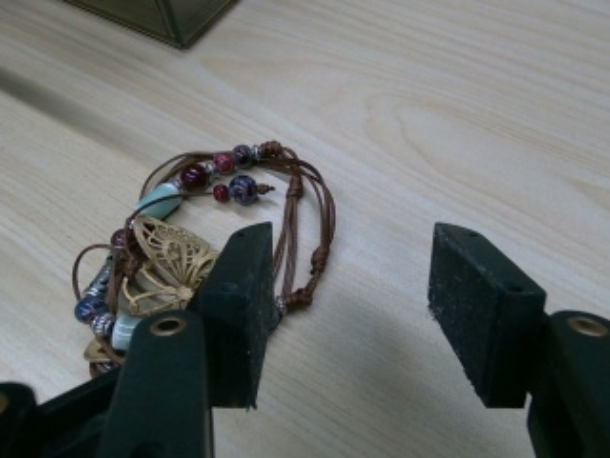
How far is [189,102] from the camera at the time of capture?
17.3 centimetres

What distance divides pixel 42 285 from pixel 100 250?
0.02 m

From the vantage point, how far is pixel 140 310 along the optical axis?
4.85 inches

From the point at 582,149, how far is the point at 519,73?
4.3cm

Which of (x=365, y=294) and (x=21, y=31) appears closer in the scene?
(x=365, y=294)

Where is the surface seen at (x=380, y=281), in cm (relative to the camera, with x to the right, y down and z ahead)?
(2.4, 1.7, 13.3)

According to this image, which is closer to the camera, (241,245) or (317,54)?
(241,245)

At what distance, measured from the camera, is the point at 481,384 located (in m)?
0.07

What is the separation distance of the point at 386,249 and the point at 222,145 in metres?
0.07

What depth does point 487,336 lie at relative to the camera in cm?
7.0

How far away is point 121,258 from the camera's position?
130mm

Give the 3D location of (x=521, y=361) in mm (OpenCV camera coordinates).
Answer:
(37, 23, 69)

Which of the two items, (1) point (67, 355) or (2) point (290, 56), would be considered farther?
(2) point (290, 56)

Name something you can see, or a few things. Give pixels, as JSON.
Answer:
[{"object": "brown cord bracelet", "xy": [203, 229]}]

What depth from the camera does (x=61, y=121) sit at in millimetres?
172

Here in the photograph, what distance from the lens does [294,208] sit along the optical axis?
0.14 m

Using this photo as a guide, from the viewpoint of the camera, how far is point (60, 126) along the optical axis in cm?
17.0

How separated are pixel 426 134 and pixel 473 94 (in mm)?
30
